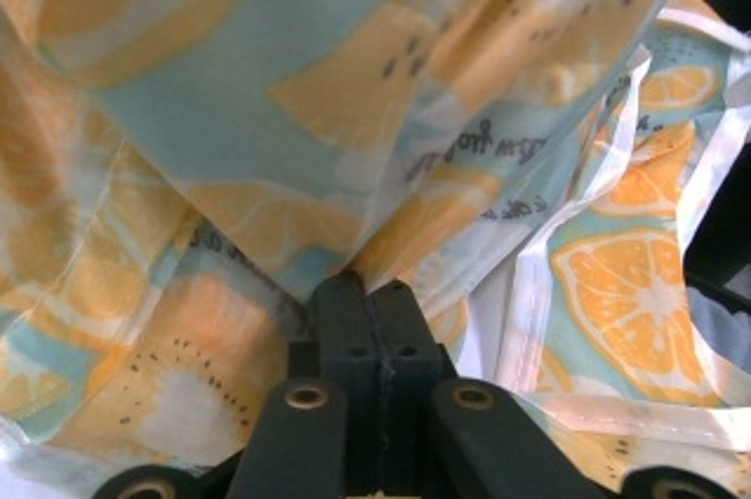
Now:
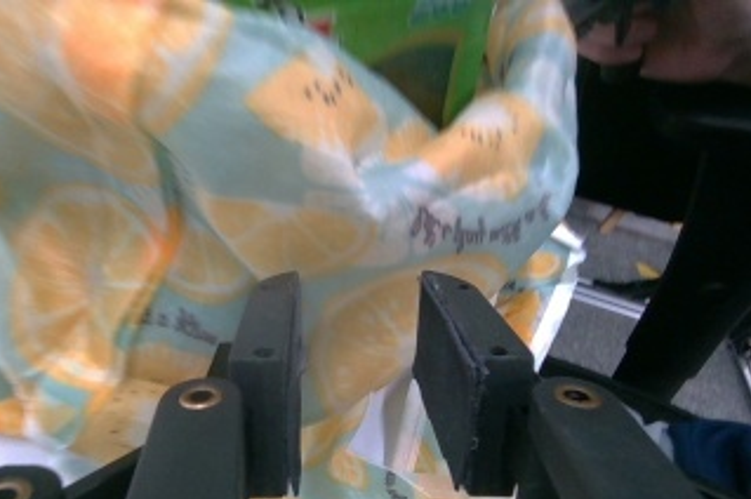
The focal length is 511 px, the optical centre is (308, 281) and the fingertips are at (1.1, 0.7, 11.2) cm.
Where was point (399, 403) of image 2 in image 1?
[499, 288]
